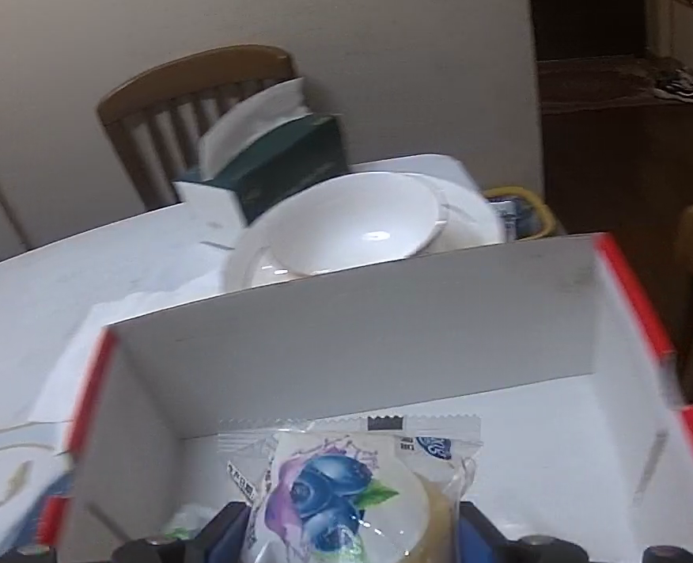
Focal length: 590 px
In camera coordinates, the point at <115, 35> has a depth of 109.0 cm.
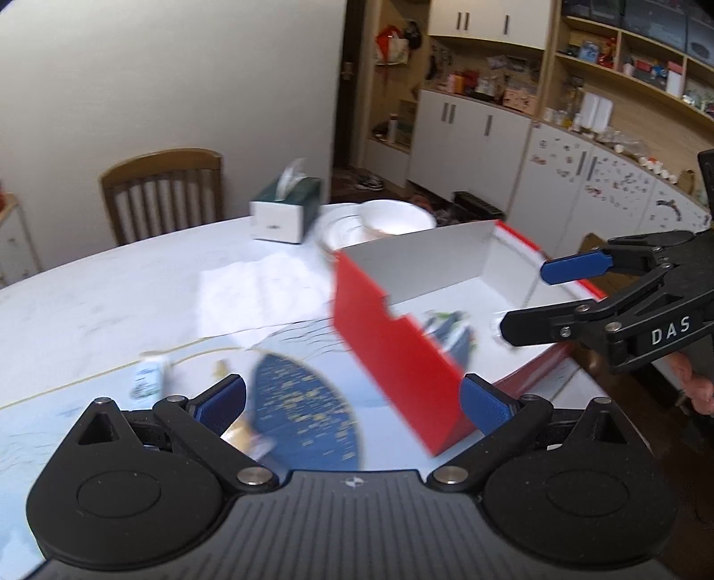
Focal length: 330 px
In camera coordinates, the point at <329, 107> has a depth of 118.4 cm.
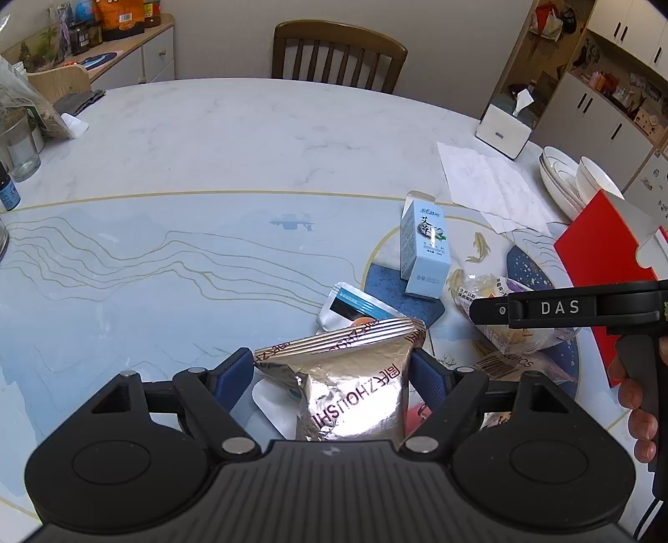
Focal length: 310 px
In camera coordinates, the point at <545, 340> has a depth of 18.1 cm.
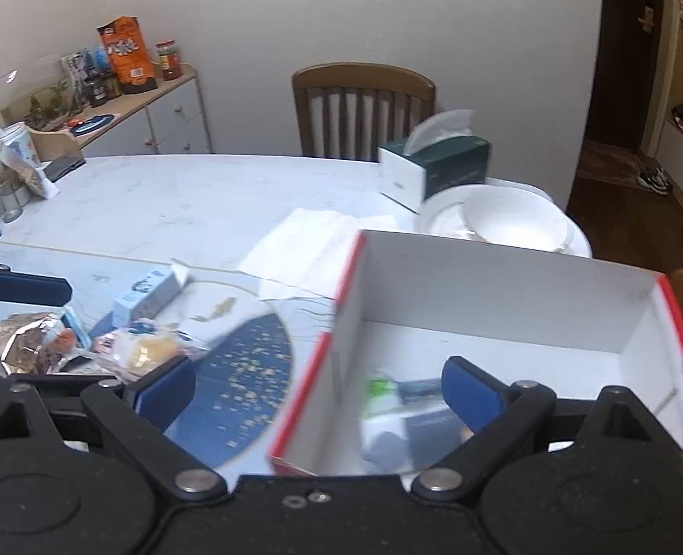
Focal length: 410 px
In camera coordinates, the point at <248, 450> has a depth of 30.3 cm.
